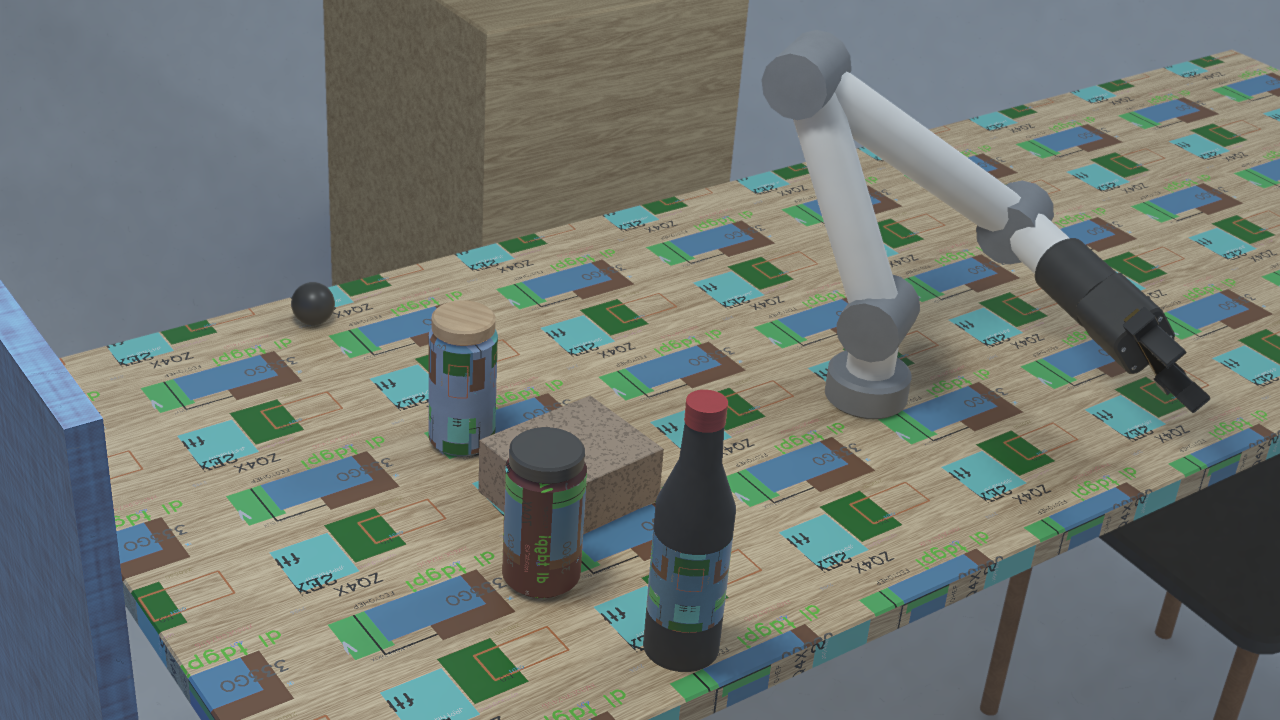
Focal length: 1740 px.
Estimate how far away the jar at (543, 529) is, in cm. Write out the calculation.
True size ≈ 13.8 cm
Opposite edges: (541, 597), (547, 427)
Size in pixels = √((547 - 541)² + (597 - 427)²) = 170 px
Depth = focal length · true size / size in pixels = 1740 · 13.8 / 170 = 141.2 cm
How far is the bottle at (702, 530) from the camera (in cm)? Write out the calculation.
True size ≈ 5.9 cm
Opposite edges: (653, 526), (732, 534)
Size in pixels = √((732 - 653)² + (534 - 526)²) = 79 px
Depth = focal length · true size / size in pixels = 1740 · 5.9 / 79 = 129.9 cm
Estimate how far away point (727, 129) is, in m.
2.952
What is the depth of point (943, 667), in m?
2.751
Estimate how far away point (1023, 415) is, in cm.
167.5
